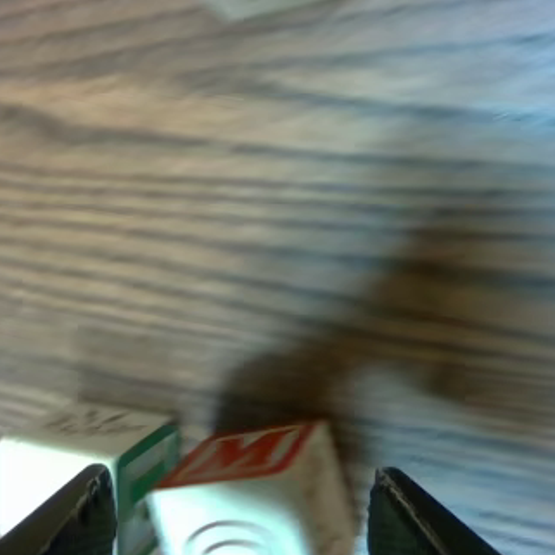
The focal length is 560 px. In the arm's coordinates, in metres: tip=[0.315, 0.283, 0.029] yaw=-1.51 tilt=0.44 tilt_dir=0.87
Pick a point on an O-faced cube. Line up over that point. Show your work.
O-faced cube: at (253, 517)
Spot straight below the gripper: (248, 482)
Error right in the image ≈ 0.002 m
Error up in the image ≈ -0.006 m
Image right, in the arm's axes = (cos(yaw), sin(yaw)) = (cos(-1.51), sin(-1.51)) = (0.061, -0.998)
Image up, in the arm's axes = (-sin(yaw), cos(yaw)) = (0.998, 0.061)
Move = error right × image right + error up × image up = 0.002 × (0.061, -0.998) + (-0.006) × (0.998, 0.061) = (-0.006, -0.002) m
Target = tip + move = (0.315, 0.283) + (-0.006, -0.002) = (0.309, 0.281) m
Length of the move = √((-0.006)² + (-0.002)²) = 0.006 m
Lined up before the move (within 0.02 m)? 0.006 < 0.02, so yes
